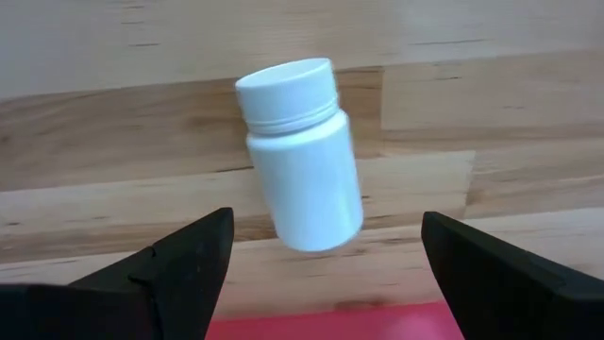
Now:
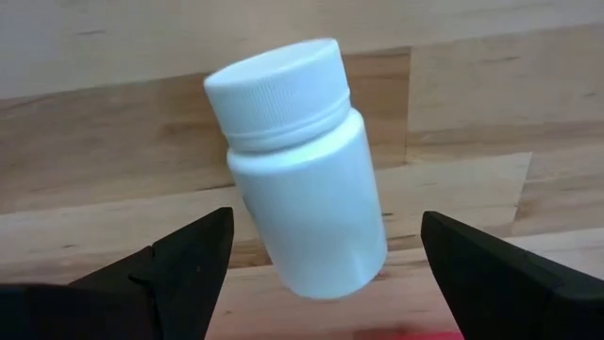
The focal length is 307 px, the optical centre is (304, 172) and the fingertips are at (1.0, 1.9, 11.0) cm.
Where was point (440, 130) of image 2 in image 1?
[405, 129]
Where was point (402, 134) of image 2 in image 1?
[376, 131]
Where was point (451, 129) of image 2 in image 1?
[414, 129]
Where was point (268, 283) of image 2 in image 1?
[266, 256]
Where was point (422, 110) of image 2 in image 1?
[391, 113]
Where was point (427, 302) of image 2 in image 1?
[395, 277]
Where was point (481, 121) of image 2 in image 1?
[436, 123]
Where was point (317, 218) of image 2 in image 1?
[311, 185]
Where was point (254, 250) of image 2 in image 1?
[256, 226]
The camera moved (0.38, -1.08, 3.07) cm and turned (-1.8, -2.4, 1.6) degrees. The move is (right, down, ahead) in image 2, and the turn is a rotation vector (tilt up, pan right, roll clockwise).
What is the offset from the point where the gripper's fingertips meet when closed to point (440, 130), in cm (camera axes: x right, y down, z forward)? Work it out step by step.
Same point in image 1: (405, 129)
Lens distortion: small
Without the rotation = (405, 129) rotated by (1.8, 2.4, -1.6) degrees = (419, 115)
Disparity in x = 419 - 440 = -21 px
Pixels from centre = 419 - 304 = 115 px
Depth = (focal length · move right - pixels from centre · move ahead) / disparity = (307 · 0.38 - 115 · 3.07) / (-21) = (116.66 - 353.05) / (-21) = -236.39 / (-21) = 11.3 cm
Right of the camera = (x - centre x) · depth / focal length = (440 - 304) · 11.3 / 307 = 5.0 cm
Down from the camera = (y - centre y) · depth / focal length = (130 - 172) · 11.3 / 307 = -1.5 cm
From the fingertips = (right, down, depth) - fingertips = (5.0, -1.5, 11.3) - (1.0, 1.9, 11.0) = (4.0, -3.4, 0.3) cm
Is that point where the fingertips would close? no
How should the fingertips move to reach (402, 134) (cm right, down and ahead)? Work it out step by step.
Same point in image 1: (376, 131)
Lens distortion: small
Without the rotation = (376, 131) rotated by (1.8, 2.4, -1.6) degrees = (389, 118)
Disparity in y = 118 - 134 = -16 px
Pixels from centre = 118 - 172 = -54 px
Depth = (focal length · move down - pixels from centre · move ahead) / disparity = (307 · (-1.08) - (-54) · 3.07) / (-16) = (-331.56 - (-165.78)) / (-16) = -165.78 / (-16) = 10.4 cm
Right of the camera = (x - centre x) · depth / focal length = (402 - 304) · 10.4 / 307 = 3.3 cm
Down from the camera = (y - centre y) · depth / focal length = (134 - 172) · 10.4 / 307 = -1.3 cm
From the fingertips = (right, down, depth) - fingertips = (3.3, -1.3, 10.4) - (1.0, 1.9, 11.0) = (2.3, -3.2, -0.6) cm
Is that point where the fingertips would close? no
